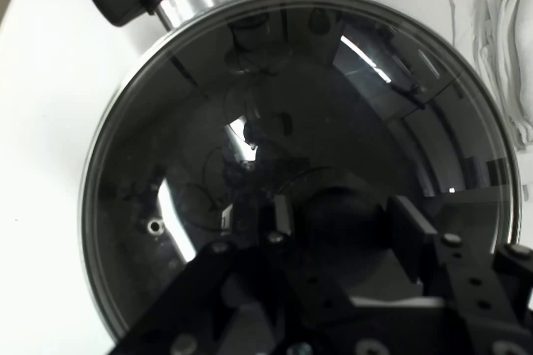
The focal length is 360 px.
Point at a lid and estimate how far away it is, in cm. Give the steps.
Position in the image: (307, 101)
Edge pixels: (86, 181), (501, 125)
Size in the image = √((501 − 86)² + (181 − 125)²) = 419 px
Actual size ≈ 23.1 cm
Depth = focal length × actual size / size in the image = 360 × 23.1 / 419 = 19.8 cm
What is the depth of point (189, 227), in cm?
19.9
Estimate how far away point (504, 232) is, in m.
0.206
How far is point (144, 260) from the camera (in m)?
0.198
